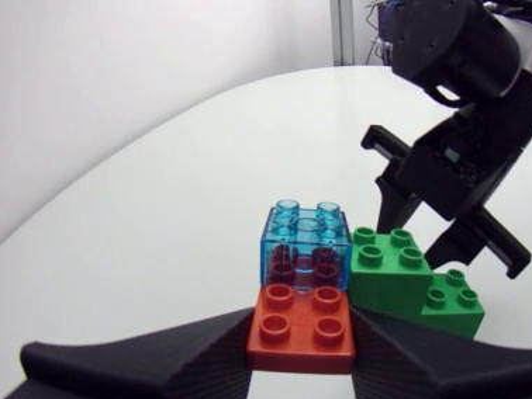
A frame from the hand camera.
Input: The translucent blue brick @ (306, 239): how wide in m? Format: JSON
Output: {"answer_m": 0.031}
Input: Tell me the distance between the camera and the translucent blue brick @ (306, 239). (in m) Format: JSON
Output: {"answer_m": 0.111}
